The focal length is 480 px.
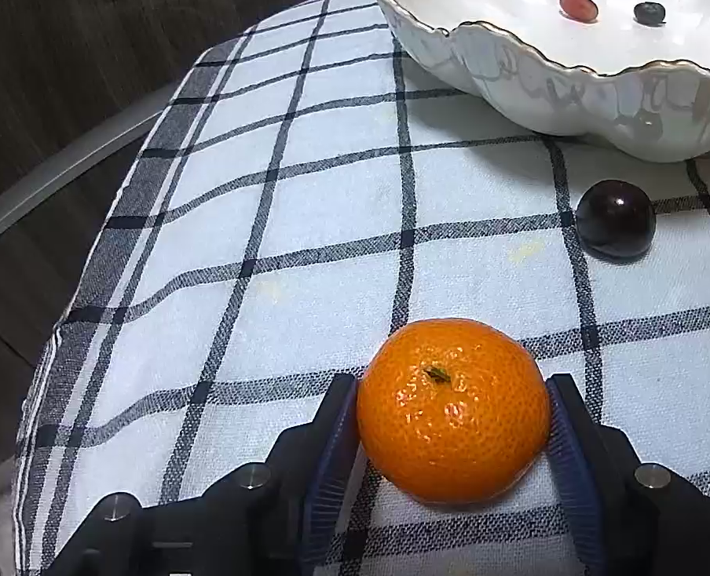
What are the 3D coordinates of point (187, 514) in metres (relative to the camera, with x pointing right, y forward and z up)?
(-0.032, 0.076, -0.040)

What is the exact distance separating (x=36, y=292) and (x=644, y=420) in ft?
2.096

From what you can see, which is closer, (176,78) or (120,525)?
(120,525)

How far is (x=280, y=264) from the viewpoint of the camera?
17.9 centimetres

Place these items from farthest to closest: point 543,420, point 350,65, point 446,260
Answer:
point 350,65 > point 446,260 > point 543,420

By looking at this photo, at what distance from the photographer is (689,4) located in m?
0.232

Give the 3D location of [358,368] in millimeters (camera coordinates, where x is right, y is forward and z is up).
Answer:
(1, 145, -24)

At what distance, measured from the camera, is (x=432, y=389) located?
98 mm

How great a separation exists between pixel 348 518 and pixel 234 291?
0.092 meters

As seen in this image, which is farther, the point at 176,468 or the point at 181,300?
the point at 181,300

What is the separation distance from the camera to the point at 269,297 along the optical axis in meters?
0.170

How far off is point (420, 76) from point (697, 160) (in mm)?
153

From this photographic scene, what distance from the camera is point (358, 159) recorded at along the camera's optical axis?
0.209m

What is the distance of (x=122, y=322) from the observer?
0.180 m

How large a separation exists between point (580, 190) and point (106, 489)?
0.202m

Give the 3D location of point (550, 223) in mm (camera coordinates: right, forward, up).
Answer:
(71, 164, 24)

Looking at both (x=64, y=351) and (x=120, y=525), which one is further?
(x=64, y=351)

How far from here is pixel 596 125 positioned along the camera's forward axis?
14.5cm

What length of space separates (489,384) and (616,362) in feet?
0.183

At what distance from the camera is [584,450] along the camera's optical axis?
0.078m

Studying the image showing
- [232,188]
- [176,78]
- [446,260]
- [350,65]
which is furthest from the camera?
[176,78]

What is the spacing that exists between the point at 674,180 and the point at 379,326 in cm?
13.4

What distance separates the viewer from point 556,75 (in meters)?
0.130
